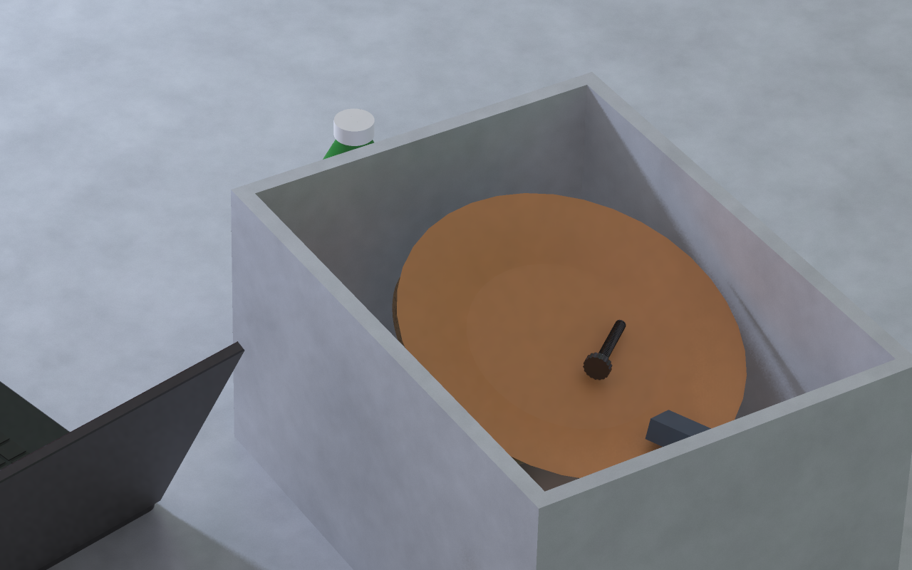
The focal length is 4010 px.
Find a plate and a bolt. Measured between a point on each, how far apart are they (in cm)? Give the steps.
Plate: pixel (555, 305), depth ≈ 277.3 cm
Bolt: pixel (601, 360), depth ≈ 272.5 cm
Gap in the image plane ≈ 4.8 cm
Depth gap = 277.3 - 272.5 = 4.8 cm
Straight-line distance = sqrt(gap in the image plane^2 + depth gap^2) = sqrt(4.8^2 + 4.8^2) = 6.8 cm
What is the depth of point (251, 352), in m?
2.845
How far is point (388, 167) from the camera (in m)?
2.843
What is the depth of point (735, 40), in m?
3.360
